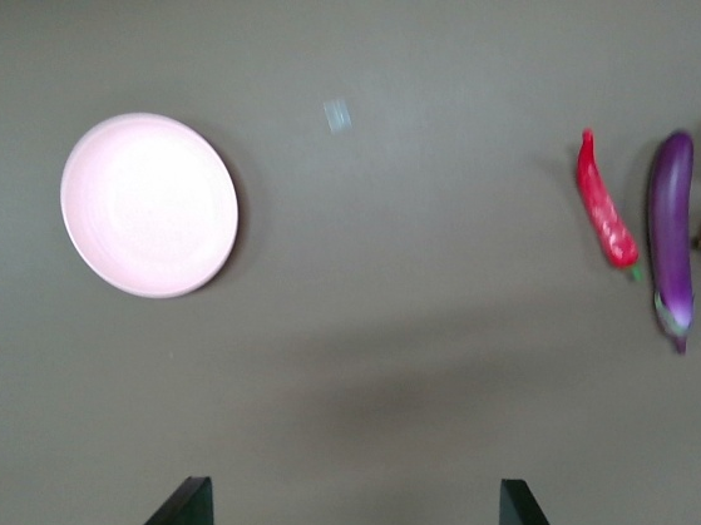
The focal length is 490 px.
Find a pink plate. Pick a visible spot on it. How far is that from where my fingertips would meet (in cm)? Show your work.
Where the fingertips would meet: at (358, 489), depth: about 16.4 cm
Pink plate: at (149, 201), depth: about 55.5 cm
Ahead = object depth - fingertip depth = 55.5 - 16.4 = 39.1 cm
Right of the fingertips: about -26.4 cm
Down from the fingertips: about -18.3 cm
Straight-line distance = sqrt(ahead^2 + right^2 + down^2) = sqrt(39.1^2 + (-26.4)^2 + (-18.3)^2) = 50.6 cm
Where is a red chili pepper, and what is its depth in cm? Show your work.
Location: (617, 241)
Edge pixels: (580, 149), (626, 267)
Size in the image = sqrt((626 - 580)^2 + (267 - 149)^2) = 127 px
Actual size: about 14.0 cm
Depth = focal length * actual size / size in the image = 490 * 14.0 / 127 = 54.0 cm
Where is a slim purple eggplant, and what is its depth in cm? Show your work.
Location: (670, 178)
Edge pixels: (670, 135), (670, 338)
Size in the image = 338 - 135 = 203 px
Actual size: about 22.7 cm
Depth = focal length * actual size / size in the image = 490 * 22.7 / 203 = 54.8 cm
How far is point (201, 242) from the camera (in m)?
0.562
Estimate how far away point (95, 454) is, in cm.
62.8
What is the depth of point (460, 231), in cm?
55.9
